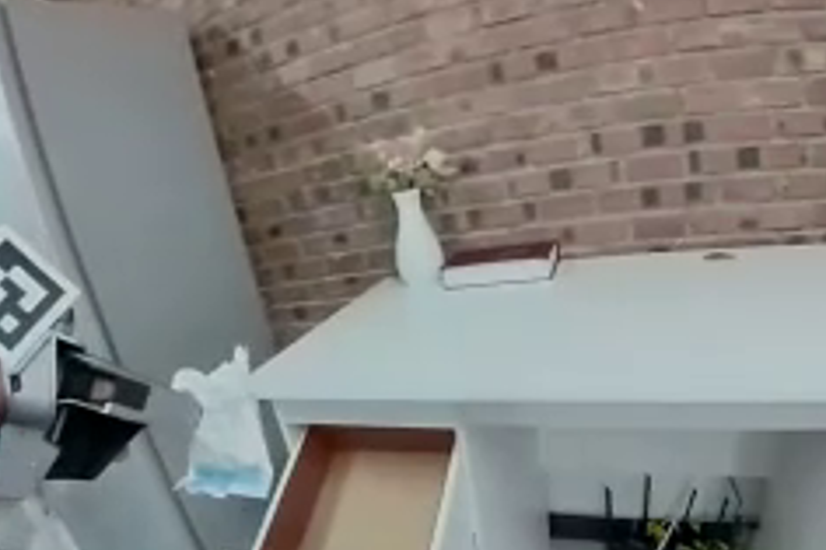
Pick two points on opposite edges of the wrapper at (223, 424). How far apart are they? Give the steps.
Physical size ≈ 10.1 cm
Edges: (219, 367), (228, 496)
Size in the image = √((228 - 219)² + (496 - 367)²) = 129 px
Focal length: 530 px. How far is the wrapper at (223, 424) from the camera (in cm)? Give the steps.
Depth = focal length · physical size / size in the image = 530 · 10.1 / 129 = 41.5 cm
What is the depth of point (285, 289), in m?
1.492
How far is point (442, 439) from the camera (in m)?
0.899
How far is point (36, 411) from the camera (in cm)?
29.3
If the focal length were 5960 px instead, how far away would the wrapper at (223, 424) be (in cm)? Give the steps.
Depth = focal length · physical size / size in the image = 5960 · 10.1 / 129 = 466.6 cm
